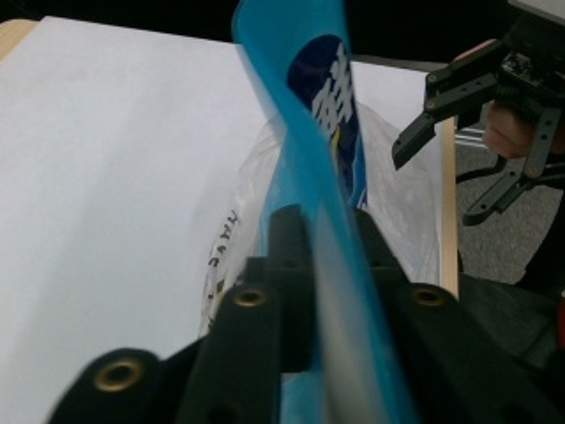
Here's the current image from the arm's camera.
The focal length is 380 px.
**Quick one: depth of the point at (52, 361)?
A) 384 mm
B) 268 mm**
B)

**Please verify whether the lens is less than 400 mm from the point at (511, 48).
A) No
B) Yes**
B)

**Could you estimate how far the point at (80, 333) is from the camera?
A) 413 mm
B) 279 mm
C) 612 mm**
B)

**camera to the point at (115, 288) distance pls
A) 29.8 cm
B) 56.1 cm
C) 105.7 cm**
A)

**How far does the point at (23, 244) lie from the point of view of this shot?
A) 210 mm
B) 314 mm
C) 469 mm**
B)

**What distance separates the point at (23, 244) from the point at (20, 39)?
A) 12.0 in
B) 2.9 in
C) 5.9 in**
A)

